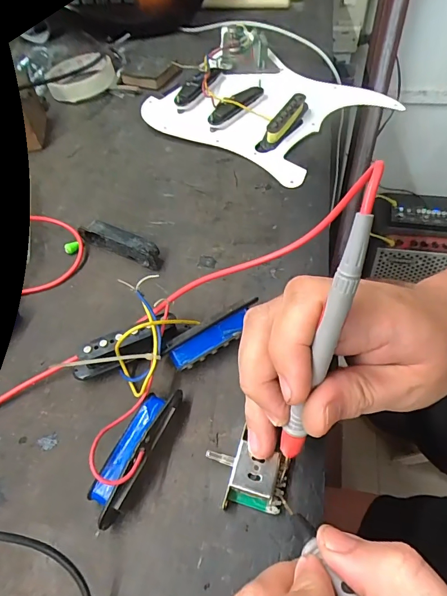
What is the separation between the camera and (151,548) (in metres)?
0.20

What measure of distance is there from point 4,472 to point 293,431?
172mm

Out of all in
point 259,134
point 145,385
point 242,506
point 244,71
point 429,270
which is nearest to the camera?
point 242,506

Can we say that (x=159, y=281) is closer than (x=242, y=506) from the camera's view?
No

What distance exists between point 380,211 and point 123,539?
3.215ft

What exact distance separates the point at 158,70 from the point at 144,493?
0.47m

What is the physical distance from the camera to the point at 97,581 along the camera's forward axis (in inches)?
7.60

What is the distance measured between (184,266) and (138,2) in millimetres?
438

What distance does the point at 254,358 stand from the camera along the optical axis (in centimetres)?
18.1

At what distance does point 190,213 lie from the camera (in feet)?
1.13

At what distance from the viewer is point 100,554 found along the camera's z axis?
7.86 inches

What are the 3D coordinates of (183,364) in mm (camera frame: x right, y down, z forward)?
(-26, 43, 247)

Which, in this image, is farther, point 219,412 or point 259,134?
point 259,134

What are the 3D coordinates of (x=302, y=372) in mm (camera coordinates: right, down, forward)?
(34, 31, 163)

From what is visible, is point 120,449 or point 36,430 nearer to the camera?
point 120,449

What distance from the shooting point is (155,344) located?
0.780 ft

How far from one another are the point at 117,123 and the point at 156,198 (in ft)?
0.45

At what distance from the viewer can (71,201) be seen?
0.36 metres

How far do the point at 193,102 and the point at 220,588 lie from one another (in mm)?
425

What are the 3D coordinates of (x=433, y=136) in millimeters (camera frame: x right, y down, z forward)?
(509, -392, 926)

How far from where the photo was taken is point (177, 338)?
0.25m

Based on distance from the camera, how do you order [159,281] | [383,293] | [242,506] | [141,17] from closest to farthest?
[383,293] < [242,506] < [159,281] < [141,17]

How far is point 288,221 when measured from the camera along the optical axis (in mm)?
333
